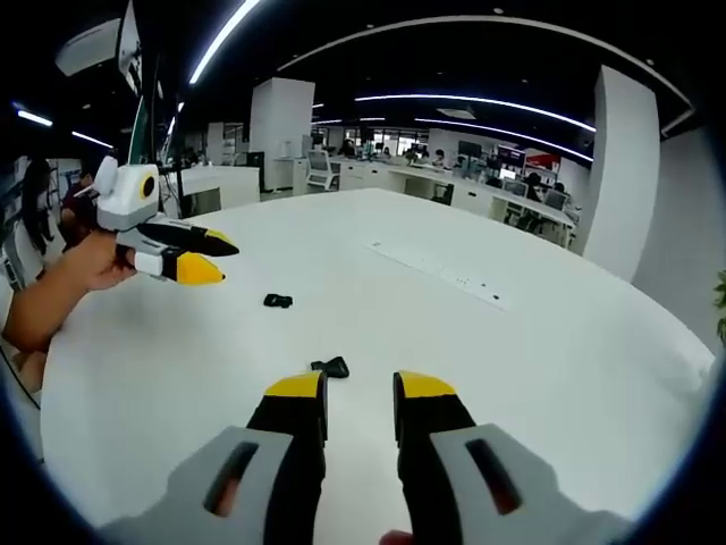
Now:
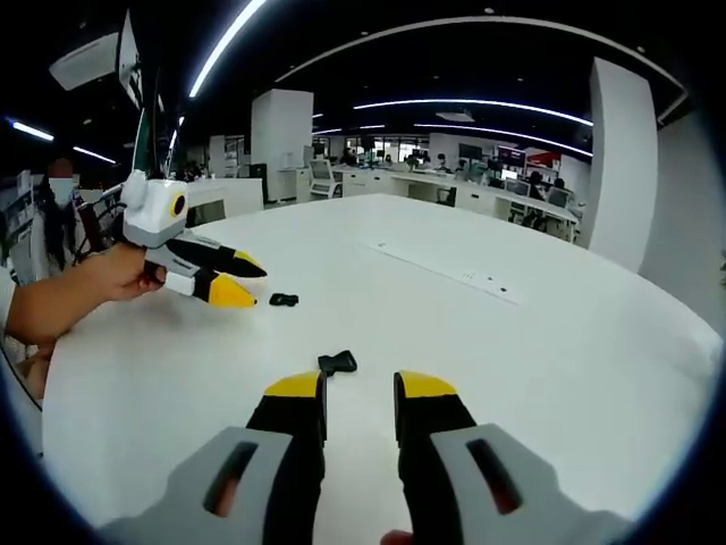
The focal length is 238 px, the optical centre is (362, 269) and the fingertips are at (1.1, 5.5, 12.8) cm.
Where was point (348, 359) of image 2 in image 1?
[340, 366]
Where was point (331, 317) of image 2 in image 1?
[325, 319]
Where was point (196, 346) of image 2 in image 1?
[189, 347]
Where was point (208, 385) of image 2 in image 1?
[202, 387]
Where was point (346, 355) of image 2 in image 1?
[338, 362]
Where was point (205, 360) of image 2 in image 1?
[199, 363]
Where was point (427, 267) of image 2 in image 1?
[421, 270]
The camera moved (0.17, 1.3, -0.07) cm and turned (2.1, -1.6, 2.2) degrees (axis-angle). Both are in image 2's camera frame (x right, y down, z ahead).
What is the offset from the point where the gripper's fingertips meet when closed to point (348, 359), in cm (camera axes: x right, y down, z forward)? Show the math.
In image 1: (340, 366)
Lens distortion: small
With the camera's turn undone = (340, 366) rotated by (-2.1, 1.6, -2.2) degrees = (350, 377)
Parallax in y = 377 - 359 = 18 px
Pixels from centre = 377 - 269 = 108 px
Depth = (focal length * move down - pixels from centre * move ahead) / parallax = (238 * 1.3 - 108 * (-0.07)) / 18 = (309.4 - (-7.56)) / 18 = 316.96 / 18 = 17.6 cm
Right of the camera: about -1.1 cm
Down from the camera: about 7.0 cm
From the fingertips = (right, down, depth) - fingertips = (-1.1, 7.0, 17.6) - (1.1, 5.5, 12.8) = (-2.2, 1.5, 4.8) cm
Between the fingers? no
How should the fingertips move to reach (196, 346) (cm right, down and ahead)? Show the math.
In image 1: (189, 347)
Lens distortion: too large to triangulate
Depth: about 18.2 cm
Right of the camera: about -16.2 cm
Down from the camera: about 7.5 cm
From the fingertips = (right, down, depth) - fingertips = (-16.2, 7.5, 18.2) - (1.1, 5.5, 12.8) = (-17.3, 2.0, 5.4) cm
Between the fingers? no
